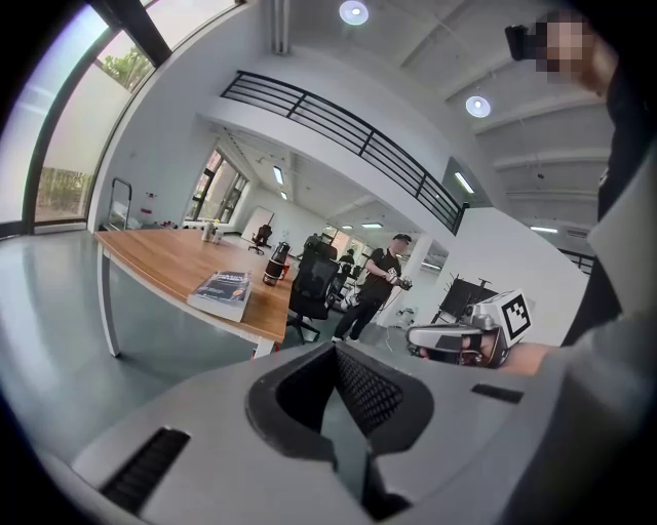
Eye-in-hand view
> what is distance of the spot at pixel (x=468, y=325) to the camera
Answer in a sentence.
The spot at pixel (x=468, y=325) sits about 0.6 ft away.
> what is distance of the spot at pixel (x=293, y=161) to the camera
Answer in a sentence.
The spot at pixel (x=293, y=161) sits about 10.0 ft away.
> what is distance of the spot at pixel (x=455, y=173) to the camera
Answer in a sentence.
The spot at pixel (x=455, y=173) sits about 10.6 ft away.
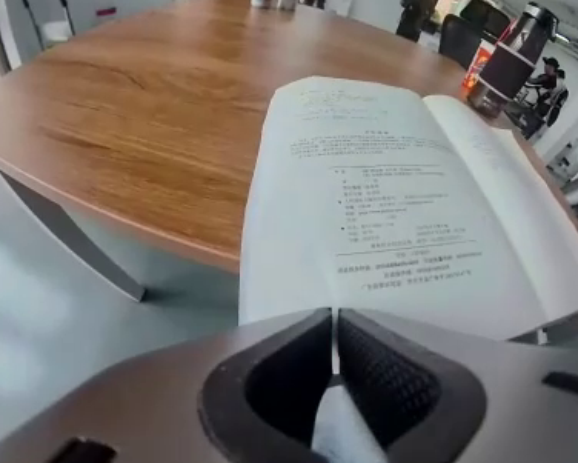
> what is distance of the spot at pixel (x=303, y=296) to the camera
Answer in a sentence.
The spot at pixel (x=303, y=296) sits about 0.4 ft away.
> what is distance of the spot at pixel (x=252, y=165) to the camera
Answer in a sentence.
The spot at pixel (x=252, y=165) sits about 0.6 ft away.
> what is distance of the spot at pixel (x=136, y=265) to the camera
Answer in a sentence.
The spot at pixel (x=136, y=265) sits about 2.9 ft away.
